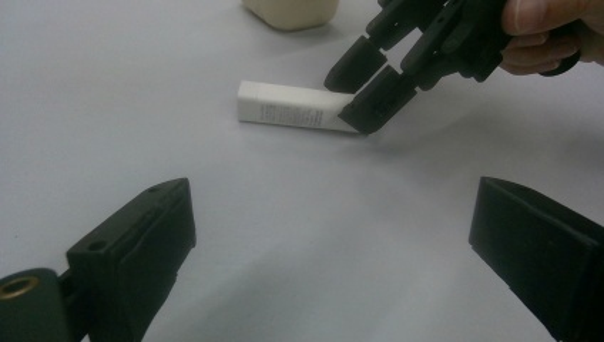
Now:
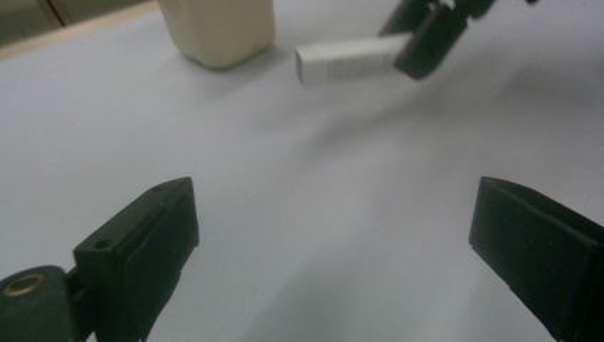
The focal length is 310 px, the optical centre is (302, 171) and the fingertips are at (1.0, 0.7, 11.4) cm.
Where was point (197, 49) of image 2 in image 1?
[263, 5]
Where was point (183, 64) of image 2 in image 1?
[244, 17]
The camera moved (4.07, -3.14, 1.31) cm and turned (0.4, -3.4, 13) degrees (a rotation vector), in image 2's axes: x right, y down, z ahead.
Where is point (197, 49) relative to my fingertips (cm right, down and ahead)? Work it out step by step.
Match in image 1: (263, 5)
Lens distortion: small
Corrected for the turn = (263, 5) rotated by (-0.4, 3.4, -13) degrees = (246, 20)
Disparity in x = 246 - 197 = 49 px
Pixels from centre = 246 - 302 = -56 px
Depth = (focal length * move right - pixels from centre * move ahead) / disparity = (310 * 4.07 - (-56) * 1.31) / 49 = (1261.7 - (-73.36)) / 49 = 1335.06 / 49 = 27.2 cm
Right of the camera = (x - centre x) * depth / focal length = (197 - 302) * 27.2 / 310 = -9.2 cm
Down from the camera = (y - centre y) * depth / focal length = (49 - 171) * 27.2 / 310 = -10.7 cm
From the fingertips = (right, down, depth) - fingertips = (-9.2, -10.7, 27.2) - (1.0, 0.7, 11.4) = (-10.2, -11.4, 15.8) cm
Between the fingers? no
